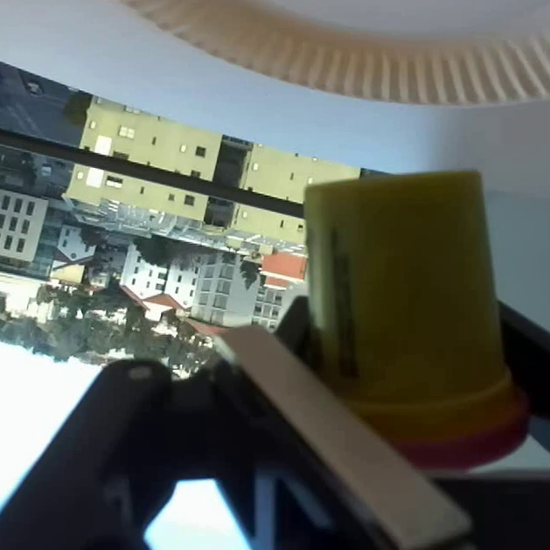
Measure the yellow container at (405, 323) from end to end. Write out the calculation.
Physical span ≈ 5.0 cm
Opposite edges: (380, 177), (431, 441)
Span in pixels = √((431 − 380)² + (441 − 177)²) = 269 px
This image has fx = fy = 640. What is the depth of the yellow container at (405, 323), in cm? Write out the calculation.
Depth = focal length × physical span / span in pixels = 640 × 5.0 / 269 = 11.9 cm
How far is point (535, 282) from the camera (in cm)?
102.4
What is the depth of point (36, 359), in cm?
312.2
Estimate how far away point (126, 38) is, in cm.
35.5
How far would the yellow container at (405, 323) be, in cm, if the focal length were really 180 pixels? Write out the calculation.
Depth = focal length × physical span / span in pixels = 180 × 5.0 / 269 = 3.3 cm
